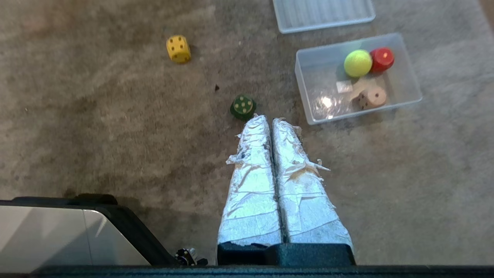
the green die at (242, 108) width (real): 5.5 centimetres
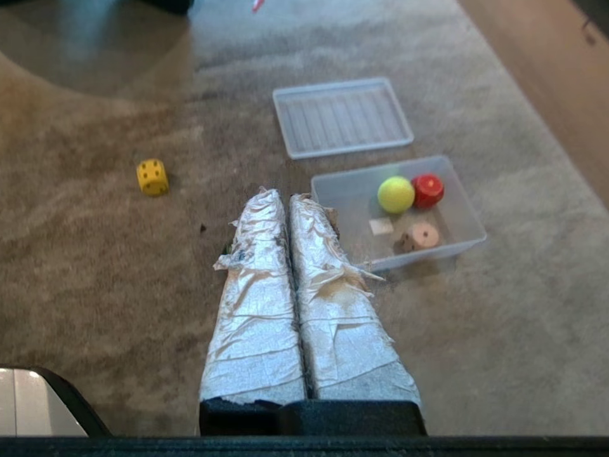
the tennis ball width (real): 6.4 centimetres
